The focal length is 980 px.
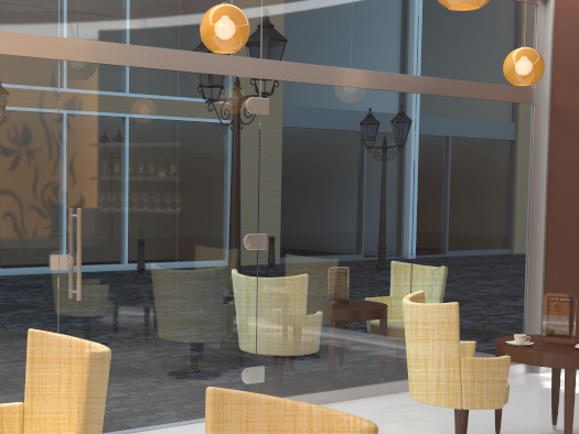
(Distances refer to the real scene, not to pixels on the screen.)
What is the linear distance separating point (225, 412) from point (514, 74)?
16.4 ft

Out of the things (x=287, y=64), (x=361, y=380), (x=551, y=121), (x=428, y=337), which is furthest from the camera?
(x=551, y=121)

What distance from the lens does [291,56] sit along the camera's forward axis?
7.42m

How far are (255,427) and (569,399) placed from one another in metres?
3.61

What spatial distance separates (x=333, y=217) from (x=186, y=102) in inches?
63.5

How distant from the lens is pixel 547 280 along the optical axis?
931 cm

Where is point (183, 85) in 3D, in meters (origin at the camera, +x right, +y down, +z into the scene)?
(-0.74, -0.92, 6.80)

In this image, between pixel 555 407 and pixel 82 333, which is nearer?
pixel 82 333

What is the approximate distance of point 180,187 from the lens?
268 inches

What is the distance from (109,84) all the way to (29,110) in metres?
0.61

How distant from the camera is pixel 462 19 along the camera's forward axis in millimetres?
8613

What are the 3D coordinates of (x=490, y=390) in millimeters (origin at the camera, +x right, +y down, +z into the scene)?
(1225, 1068, 6112)

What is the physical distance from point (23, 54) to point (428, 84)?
144 inches

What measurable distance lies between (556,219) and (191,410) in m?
4.12

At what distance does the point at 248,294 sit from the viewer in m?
7.22

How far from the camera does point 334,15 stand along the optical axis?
768 cm

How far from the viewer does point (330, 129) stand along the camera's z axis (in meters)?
7.69

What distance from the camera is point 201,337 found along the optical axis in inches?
274

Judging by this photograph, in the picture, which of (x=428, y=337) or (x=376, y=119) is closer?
(x=428, y=337)

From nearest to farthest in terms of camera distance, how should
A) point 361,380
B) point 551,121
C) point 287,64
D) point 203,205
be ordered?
1. point 203,205
2. point 287,64
3. point 361,380
4. point 551,121

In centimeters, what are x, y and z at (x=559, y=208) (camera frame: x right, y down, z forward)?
(245, -7, 922)

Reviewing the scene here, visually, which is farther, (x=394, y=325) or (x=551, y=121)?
(x=551, y=121)

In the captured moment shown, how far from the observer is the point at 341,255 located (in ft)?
25.6
